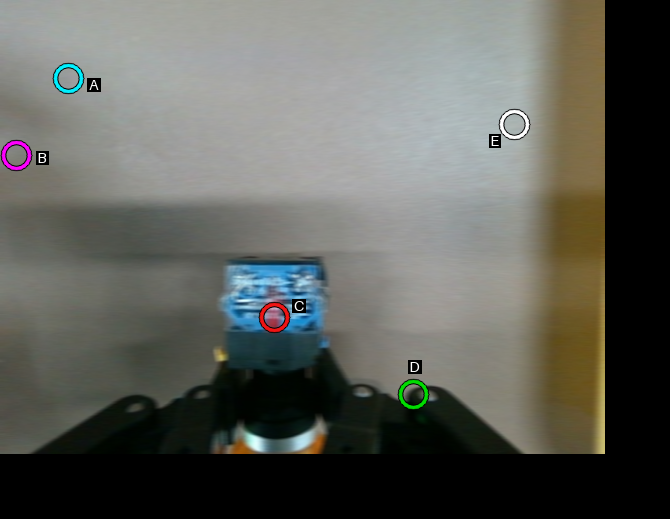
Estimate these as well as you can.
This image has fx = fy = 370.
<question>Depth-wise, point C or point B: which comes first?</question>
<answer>Point C.</answer>
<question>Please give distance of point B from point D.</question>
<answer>212 mm.</answer>
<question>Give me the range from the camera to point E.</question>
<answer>163 mm.</answer>
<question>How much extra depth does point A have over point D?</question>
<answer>67 mm.</answer>
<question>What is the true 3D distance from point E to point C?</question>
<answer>135 mm.</answer>
